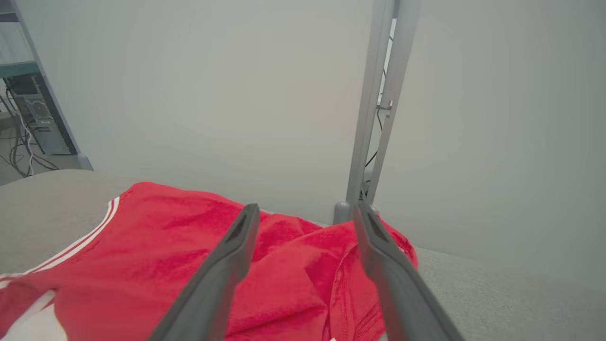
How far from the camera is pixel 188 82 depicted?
22.26 inches

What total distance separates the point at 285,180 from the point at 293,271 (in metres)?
0.416

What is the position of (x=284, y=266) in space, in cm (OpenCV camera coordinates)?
(-1.9, 7.8, 23.6)

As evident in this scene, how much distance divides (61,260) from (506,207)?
0.752m

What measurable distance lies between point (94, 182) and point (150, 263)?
316 mm

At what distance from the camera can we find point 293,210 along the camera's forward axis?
0.675 metres

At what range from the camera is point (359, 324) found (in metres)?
0.210

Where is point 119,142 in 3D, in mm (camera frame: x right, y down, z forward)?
(-597, -153, 743)

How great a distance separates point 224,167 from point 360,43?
1.509 ft

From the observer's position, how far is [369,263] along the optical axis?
82 millimetres

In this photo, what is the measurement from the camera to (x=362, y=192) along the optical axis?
598 mm

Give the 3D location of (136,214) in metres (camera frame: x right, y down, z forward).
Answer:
(-0.222, 0.032, 0.306)

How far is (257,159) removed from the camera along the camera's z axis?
2.044ft

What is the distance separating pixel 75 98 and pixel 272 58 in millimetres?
681

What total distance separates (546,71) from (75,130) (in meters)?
1.255

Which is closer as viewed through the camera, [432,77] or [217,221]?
[217,221]

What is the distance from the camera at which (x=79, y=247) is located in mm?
277

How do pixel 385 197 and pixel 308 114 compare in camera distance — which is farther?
pixel 385 197

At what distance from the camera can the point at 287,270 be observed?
23.3 cm

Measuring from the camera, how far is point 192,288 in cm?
6.5

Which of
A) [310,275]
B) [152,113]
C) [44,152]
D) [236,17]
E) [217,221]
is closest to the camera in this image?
[310,275]

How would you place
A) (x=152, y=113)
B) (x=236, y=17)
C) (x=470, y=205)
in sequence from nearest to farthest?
(x=236, y=17)
(x=470, y=205)
(x=152, y=113)
